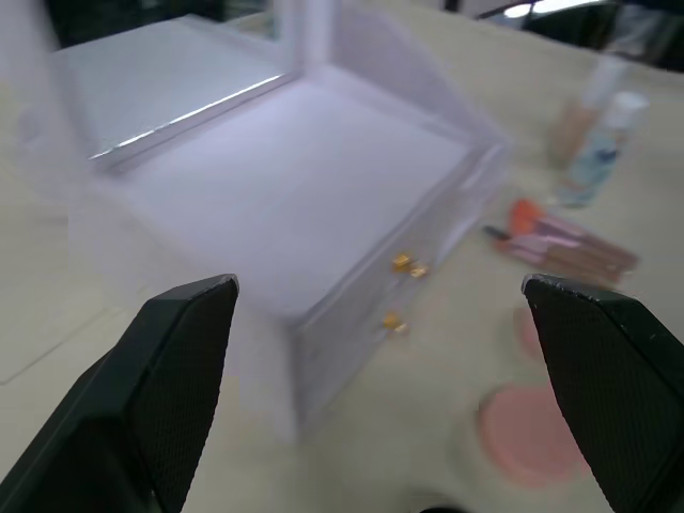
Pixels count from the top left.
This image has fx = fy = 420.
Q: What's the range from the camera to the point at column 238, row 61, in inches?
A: Roughly 10.6 inches.
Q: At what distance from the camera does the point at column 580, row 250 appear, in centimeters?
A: Somewhere near 34.7 centimeters.
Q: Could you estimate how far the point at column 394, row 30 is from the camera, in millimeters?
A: Roughly 338 millimeters from the viewpoint.
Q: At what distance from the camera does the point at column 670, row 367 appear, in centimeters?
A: 6.1 centimeters.
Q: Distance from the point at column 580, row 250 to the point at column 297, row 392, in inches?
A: About 11.0 inches.
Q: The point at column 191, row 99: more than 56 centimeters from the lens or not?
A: no
